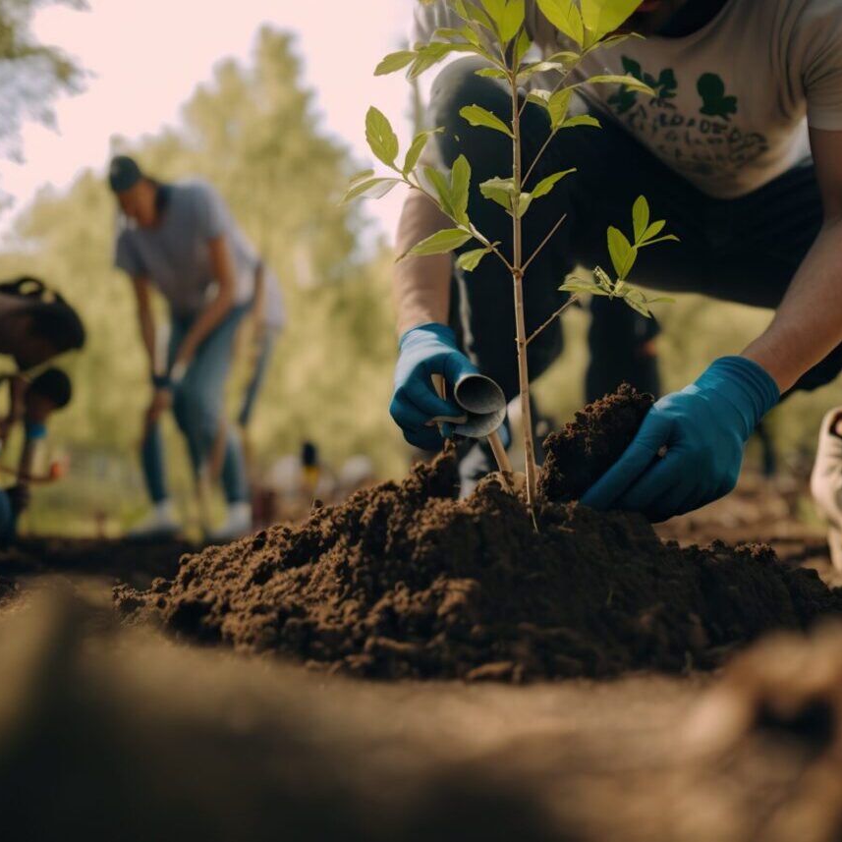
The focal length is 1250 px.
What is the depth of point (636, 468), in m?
1.095
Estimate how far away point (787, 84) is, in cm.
135.6
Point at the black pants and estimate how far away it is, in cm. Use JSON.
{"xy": [717, 247], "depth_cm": 155.9}
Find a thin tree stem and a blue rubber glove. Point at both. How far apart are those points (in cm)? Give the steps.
Thin tree stem: pixel (520, 311), depth ≈ 100.8 cm
Blue rubber glove: pixel (689, 443), depth ≈ 110.7 cm
Gap in the image plane ≈ 18.2 cm
Depth gap = 110.7 − 100.8 = 9.9 cm
Distance = √(gap in the image plane² + depth gap²) = √(18.2² + 9.9²) = 20.7 cm
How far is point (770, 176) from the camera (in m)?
1.530
